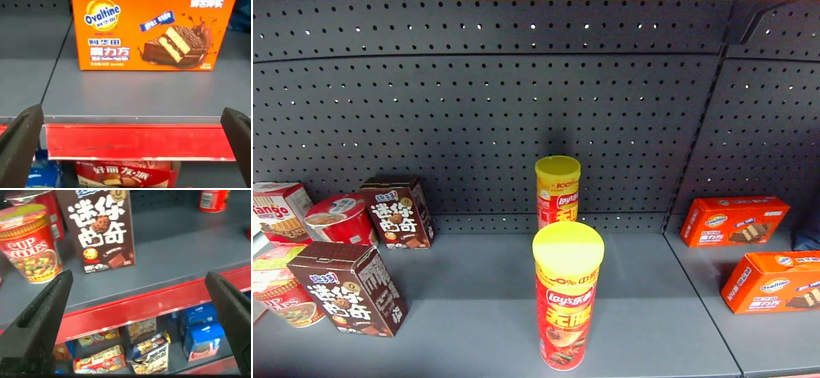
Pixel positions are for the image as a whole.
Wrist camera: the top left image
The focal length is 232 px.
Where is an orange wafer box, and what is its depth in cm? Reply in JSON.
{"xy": [152, 30], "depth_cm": 26.8}
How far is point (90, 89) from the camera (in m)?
0.28
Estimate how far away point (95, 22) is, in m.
0.26
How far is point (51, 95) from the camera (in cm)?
26.8
